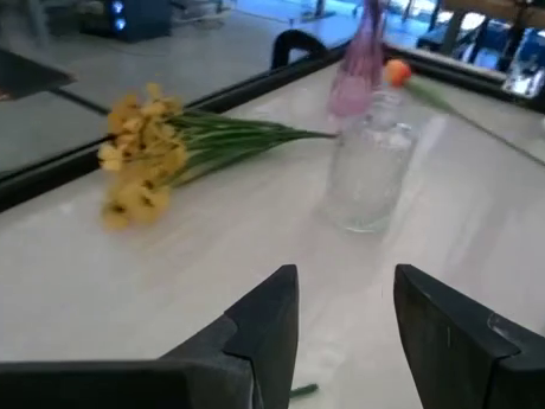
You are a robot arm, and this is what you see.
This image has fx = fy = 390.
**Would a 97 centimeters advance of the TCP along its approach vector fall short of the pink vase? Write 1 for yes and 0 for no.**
0

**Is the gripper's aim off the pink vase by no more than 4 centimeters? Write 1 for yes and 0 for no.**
0

